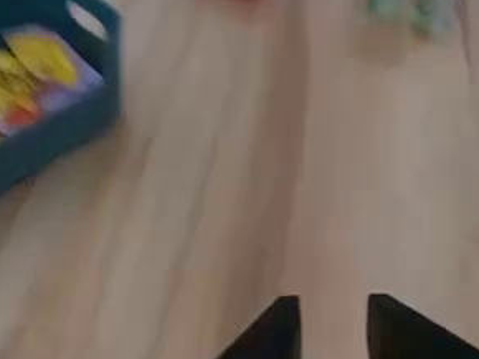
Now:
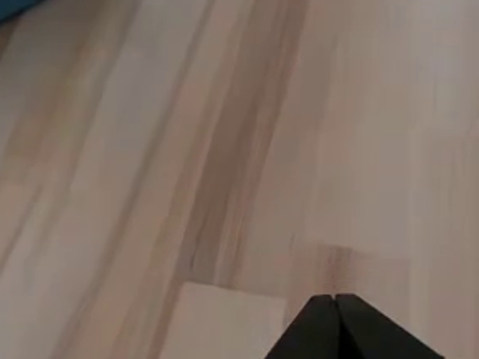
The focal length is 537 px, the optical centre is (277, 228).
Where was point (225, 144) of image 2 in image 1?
[237, 291]
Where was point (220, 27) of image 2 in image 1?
[224, 180]
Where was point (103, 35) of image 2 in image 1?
[116, 188]
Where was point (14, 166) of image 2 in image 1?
[35, 318]
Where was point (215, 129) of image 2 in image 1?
[226, 277]
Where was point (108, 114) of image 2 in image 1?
[125, 265]
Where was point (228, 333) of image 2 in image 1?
out of view
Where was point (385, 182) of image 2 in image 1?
hidden
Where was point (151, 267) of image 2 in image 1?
out of view
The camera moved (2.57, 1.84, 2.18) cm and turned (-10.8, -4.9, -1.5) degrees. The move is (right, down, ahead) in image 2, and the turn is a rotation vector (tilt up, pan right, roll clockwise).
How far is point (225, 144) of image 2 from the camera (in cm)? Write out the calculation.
Same point in image 1: (237, 291)
Lens distortion: small
With the camera's turn undone = (237, 291) rotated by (10.8, 4.9, 1.5) degrees = (283, 189)
Disparity in x = 283 − 225 = 58 px
Pixels from centre = 283 − 277 = 6 px
Depth = (focal length × move right − pixels from centre × move ahead) ÷ disparity = (537 × 2.57 − 6 × 2.18) ÷ 58 = (1380.09 − 13.08) ÷ 58 = 1367.01 ÷ 58 = 23.6 cm
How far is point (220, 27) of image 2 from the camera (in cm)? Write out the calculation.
Same point in image 1: (224, 180)
Lens distortion: small
With the camera's turn undone = (224, 180) rotated by (10.8, 4.9, 1.5) degrees = (272, 75)
Disparity in x = 272 − 220 = 52 px
Pixels from centre = 272 − 277 = -5 px
Depth = (focal length × move right − pixels from centre × move ahead) ÷ disparity = (537 × 2.57 − (-5) × 2.18) ÷ 52 = (1380.09 − (-10.9)) ÷ 52 = 1390.99 ÷ 52 = 26.7 cm
